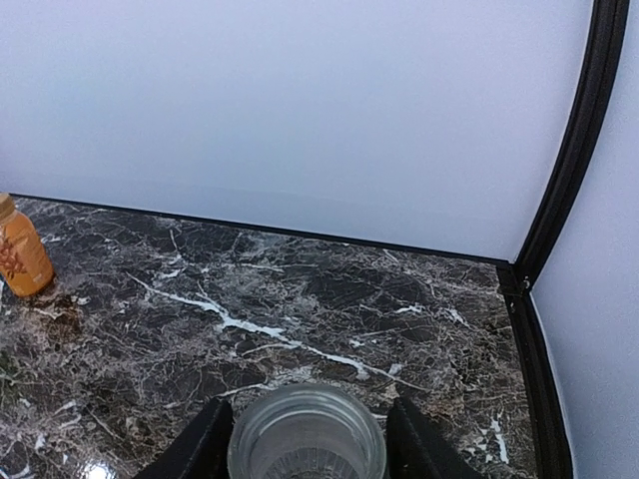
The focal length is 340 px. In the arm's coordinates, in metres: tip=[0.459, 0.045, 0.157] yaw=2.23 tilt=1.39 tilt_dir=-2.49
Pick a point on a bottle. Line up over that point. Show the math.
Bottle: pixel (25, 264)
Where the gripper would land: (311, 413)
Error right in the image: about -0.315 m
Error up in the image: about 0.172 m
Image right, in the arm's axes = (cos(yaw), sin(yaw)) = (cos(2.23), sin(2.23)) = (-0.612, 0.790)
Image up, in the arm's axes = (-sin(yaw), cos(yaw)) = (-0.790, -0.612)
Move = error right * image right + error up * image up = -0.315 * (-0.612, 0.790) + 0.172 * (-0.790, -0.612) = (0.057, -0.354) m
Target = tip + move = (0.459, 0.045) + (0.057, -0.354) = (0.516, -0.309) m
Distance to move = sqrt(0.057^2 + (-0.354)^2) = 0.359 m
Lined up already (within 0.02 m)? 0.359 >= 0.02, so no
